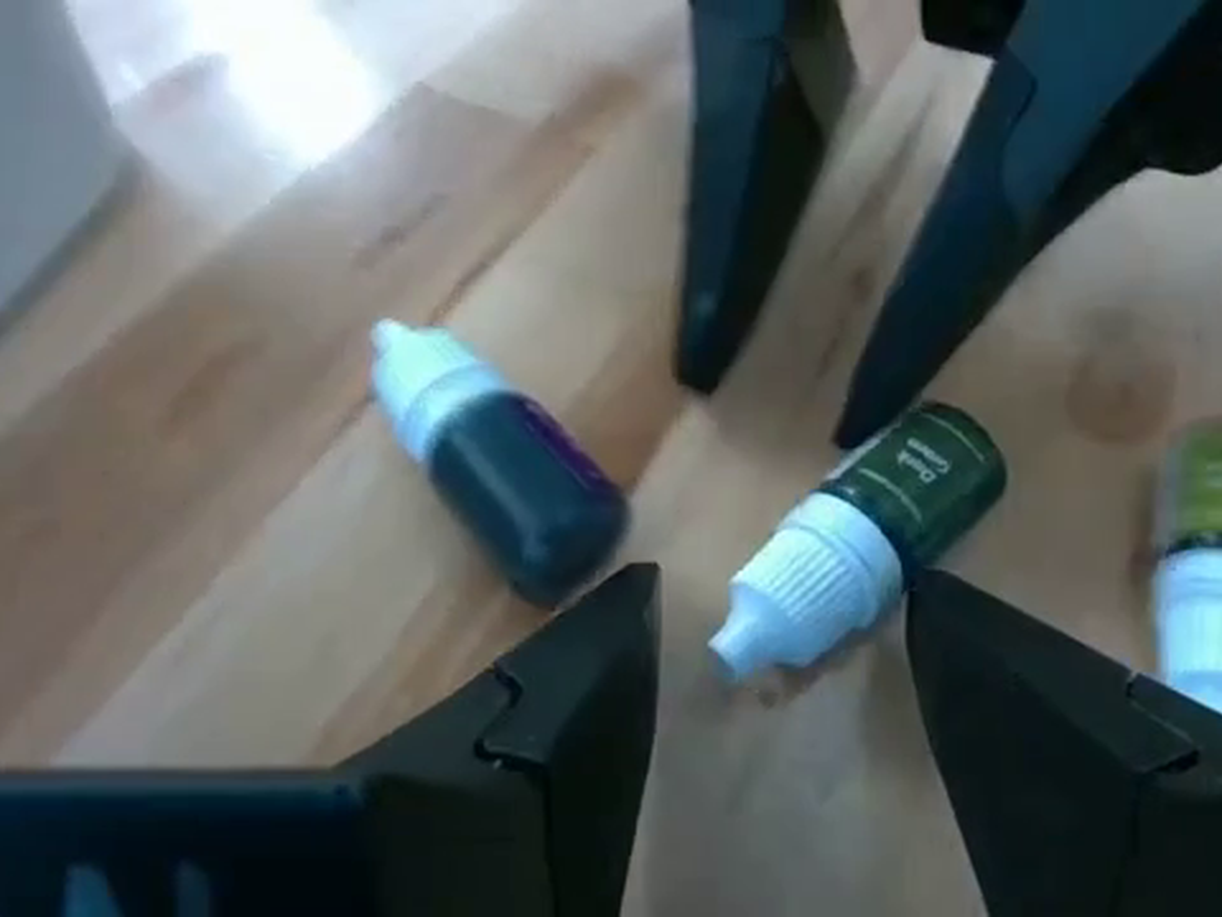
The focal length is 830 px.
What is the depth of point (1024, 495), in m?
0.13
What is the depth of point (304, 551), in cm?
11.7
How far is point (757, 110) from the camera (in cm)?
12.2
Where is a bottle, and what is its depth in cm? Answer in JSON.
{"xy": [540, 505], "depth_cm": 10.8}
